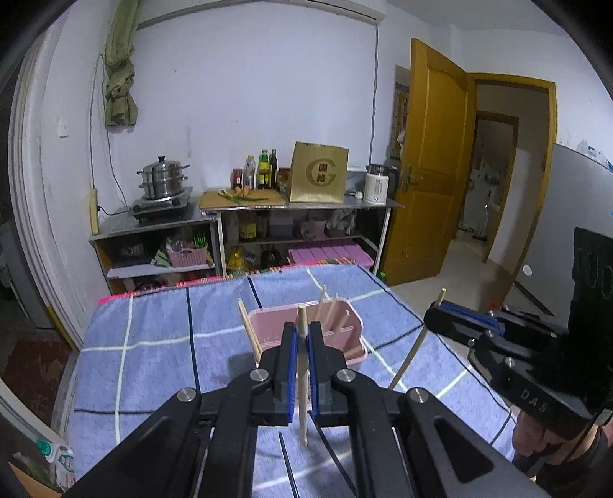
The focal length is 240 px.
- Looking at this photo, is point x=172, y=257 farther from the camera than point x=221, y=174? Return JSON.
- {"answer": false}
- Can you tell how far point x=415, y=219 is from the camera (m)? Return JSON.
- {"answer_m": 1.58}
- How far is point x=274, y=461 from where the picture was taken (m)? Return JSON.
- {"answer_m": 0.24}
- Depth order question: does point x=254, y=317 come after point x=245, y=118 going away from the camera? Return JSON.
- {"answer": false}
